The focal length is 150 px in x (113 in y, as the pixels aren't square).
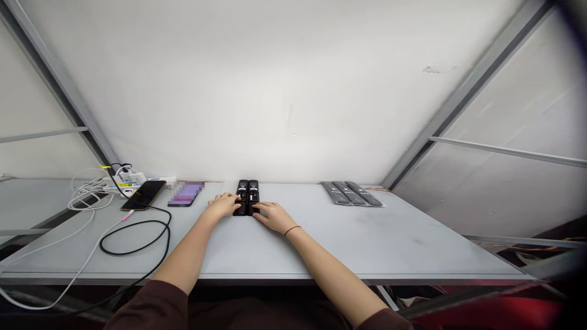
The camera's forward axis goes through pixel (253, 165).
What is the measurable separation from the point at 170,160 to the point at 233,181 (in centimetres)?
27.6

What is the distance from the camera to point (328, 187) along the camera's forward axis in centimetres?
58.6

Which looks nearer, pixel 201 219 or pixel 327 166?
pixel 201 219

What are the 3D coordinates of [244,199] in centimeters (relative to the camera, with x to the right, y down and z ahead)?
(-3.0, 15.5, 50.4)

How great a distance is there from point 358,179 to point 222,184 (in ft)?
1.977

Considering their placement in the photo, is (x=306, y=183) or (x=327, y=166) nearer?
(x=327, y=166)

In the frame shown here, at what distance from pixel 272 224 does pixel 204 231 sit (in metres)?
0.164

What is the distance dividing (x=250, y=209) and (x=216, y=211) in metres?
0.139

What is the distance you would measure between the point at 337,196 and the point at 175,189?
60.2 cm

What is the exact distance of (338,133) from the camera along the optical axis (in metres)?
0.494

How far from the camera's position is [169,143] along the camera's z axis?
54.3cm

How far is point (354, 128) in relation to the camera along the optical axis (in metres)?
0.483

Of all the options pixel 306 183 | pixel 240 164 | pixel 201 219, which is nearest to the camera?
pixel 201 219

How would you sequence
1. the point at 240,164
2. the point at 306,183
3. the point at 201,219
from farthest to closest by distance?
1. the point at 306,183
2. the point at 240,164
3. the point at 201,219

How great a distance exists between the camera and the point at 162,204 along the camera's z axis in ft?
1.579

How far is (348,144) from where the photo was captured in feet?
1.718

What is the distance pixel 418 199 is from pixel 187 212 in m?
0.926

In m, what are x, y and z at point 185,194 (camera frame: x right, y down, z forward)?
(-0.245, 0.137, 0.524)

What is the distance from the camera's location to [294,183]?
64.9 cm

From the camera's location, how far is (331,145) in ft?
1.729

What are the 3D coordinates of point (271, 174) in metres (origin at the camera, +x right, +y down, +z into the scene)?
(0.075, 0.052, 0.615)

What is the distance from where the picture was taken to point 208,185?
0.604m
